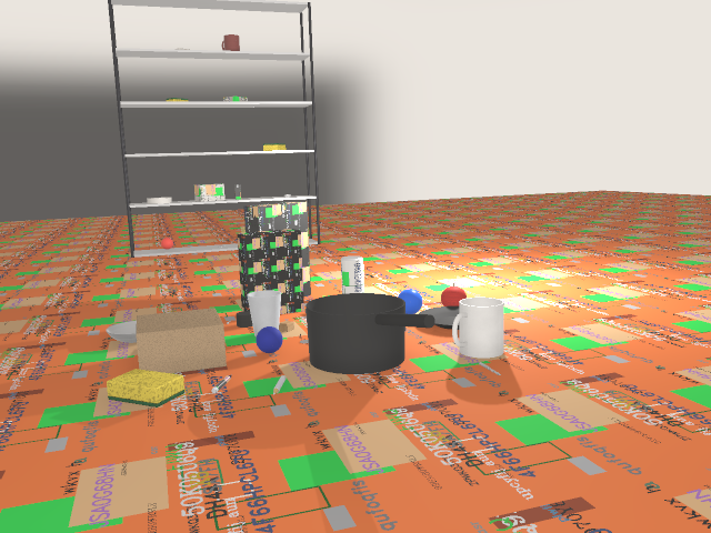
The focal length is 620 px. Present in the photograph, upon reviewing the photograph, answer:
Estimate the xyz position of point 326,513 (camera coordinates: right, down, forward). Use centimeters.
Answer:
(-3.4, 28.2, 71.1)

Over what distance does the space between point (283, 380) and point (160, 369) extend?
0.842 feet

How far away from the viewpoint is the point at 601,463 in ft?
2.646

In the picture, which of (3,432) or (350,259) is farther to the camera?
(350,259)

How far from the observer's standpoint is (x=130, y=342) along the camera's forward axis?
1430mm

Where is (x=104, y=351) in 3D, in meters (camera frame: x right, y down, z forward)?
(-0.553, 0.188, 1.377)

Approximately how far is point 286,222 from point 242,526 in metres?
1.184

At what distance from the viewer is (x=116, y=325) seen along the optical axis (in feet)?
4.878

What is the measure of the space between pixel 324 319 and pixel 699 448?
0.636 meters

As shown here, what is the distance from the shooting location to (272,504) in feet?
2.406

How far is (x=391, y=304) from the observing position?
1315 millimetres

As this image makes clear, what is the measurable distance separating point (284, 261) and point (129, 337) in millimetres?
440

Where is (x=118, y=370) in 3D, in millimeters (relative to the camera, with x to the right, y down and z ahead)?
(-473, 207, 1244)

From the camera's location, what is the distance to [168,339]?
120.2 centimetres

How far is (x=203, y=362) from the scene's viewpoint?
1.231 meters

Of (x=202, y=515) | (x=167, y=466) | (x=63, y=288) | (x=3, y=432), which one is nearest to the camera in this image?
(x=202, y=515)

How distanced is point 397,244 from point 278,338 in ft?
5.700

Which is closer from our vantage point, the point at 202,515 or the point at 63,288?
the point at 202,515

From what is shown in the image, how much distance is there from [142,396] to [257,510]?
415 mm

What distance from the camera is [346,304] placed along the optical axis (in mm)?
1349

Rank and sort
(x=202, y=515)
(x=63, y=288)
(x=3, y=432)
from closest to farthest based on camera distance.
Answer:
(x=202, y=515), (x=3, y=432), (x=63, y=288)

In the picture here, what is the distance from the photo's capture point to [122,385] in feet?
3.498
